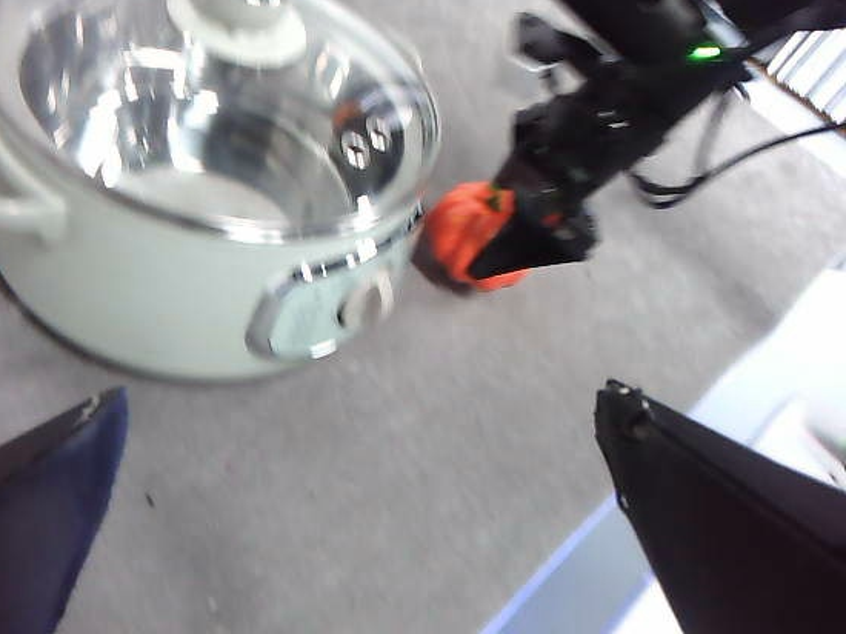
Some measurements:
Prompt: is the gripper right of the orange pumpkin
Return a boolean.
Response: false

Prompt: Do you know how far the fingertips are from the lid?
Response: That's about 39.8cm.

Prompt: The orange pumpkin: still ahead of the fingertips after they advance 10cm in the direction they face? Return a boolean.
Response: true

